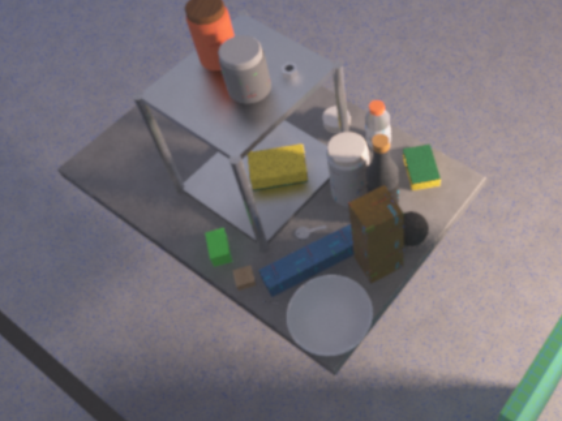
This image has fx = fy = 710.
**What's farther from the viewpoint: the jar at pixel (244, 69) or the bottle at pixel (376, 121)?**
the bottle

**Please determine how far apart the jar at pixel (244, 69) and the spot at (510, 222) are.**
1.42 metres

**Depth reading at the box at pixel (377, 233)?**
1.17 metres

